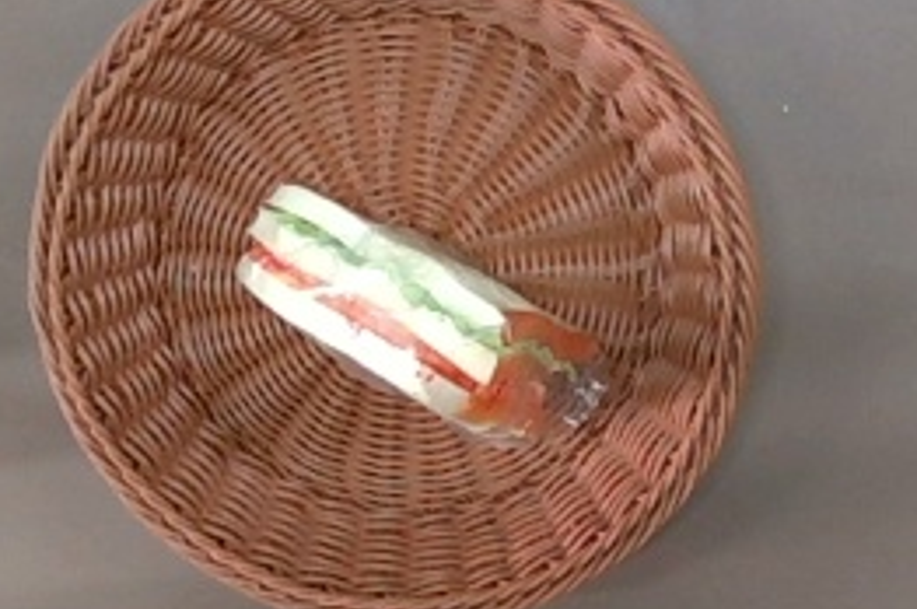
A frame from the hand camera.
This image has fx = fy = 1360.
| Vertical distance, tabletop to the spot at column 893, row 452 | 0.0 cm |
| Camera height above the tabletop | 59.6 cm |
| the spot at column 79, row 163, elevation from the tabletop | 5.5 cm |
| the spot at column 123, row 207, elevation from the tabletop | 3.1 cm |
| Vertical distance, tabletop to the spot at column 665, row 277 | 2.0 cm |
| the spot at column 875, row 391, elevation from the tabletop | 0.0 cm |
